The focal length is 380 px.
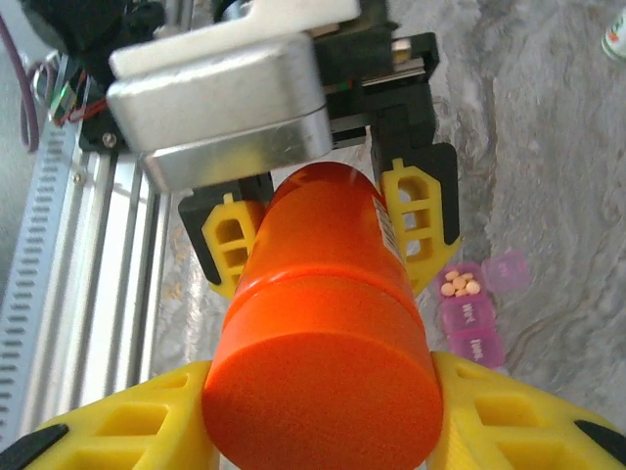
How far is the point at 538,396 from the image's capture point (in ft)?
0.22

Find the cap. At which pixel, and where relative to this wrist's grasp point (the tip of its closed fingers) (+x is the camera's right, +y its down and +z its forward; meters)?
(323, 377), offset (0.000, -0.011, -0.027)

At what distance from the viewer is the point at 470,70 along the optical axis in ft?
1.34

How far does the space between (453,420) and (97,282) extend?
37.5 cm

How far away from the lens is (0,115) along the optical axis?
1.388 feet

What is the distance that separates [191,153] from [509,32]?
0.47 meters

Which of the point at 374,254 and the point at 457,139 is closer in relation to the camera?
the point at 374,254

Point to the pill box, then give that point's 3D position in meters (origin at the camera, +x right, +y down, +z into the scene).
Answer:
[476, 335], at (0.131, 0.081, 0.307)

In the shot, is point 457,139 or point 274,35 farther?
point 457,139

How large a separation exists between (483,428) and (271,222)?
0.245 feet

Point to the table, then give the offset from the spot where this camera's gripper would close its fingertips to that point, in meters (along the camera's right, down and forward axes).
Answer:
(548, 147), offset (0.232, -0.123, 0.285)

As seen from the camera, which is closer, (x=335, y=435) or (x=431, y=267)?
(x=335, y=435)

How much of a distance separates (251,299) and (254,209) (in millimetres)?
69

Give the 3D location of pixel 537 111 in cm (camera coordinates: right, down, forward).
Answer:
(23.0, -12.8, 39.1)

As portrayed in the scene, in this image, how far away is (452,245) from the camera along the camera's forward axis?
144mm

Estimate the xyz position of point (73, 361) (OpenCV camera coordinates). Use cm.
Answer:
(-21.5, 11.3, 33.8)

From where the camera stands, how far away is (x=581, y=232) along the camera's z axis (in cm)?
35.1

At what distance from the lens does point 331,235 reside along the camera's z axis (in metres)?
0.09

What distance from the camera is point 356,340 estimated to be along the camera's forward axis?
6.4 centimetres

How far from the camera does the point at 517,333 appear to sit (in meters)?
0.33
